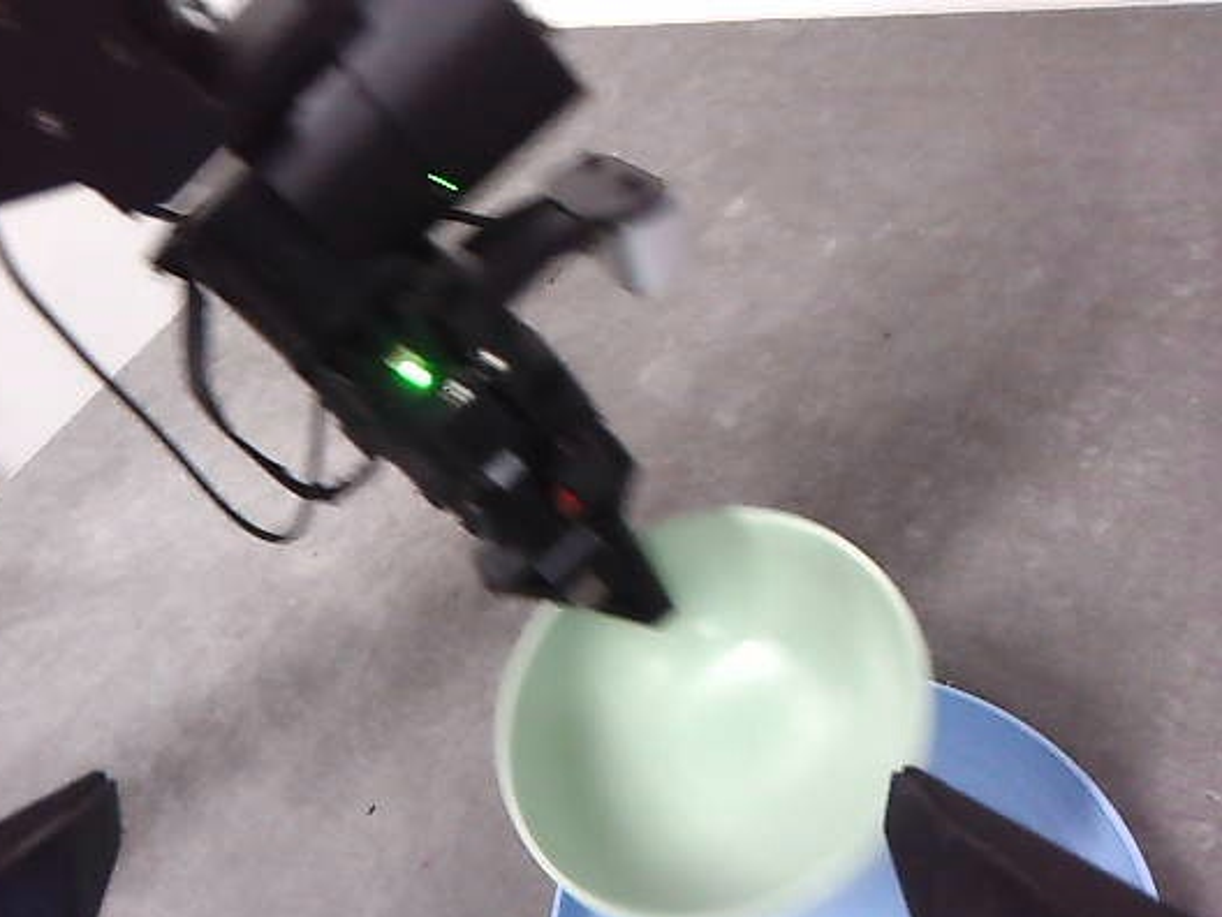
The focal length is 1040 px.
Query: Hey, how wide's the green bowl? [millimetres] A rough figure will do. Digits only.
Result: 132
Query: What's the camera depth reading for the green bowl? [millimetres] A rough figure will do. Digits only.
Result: 343
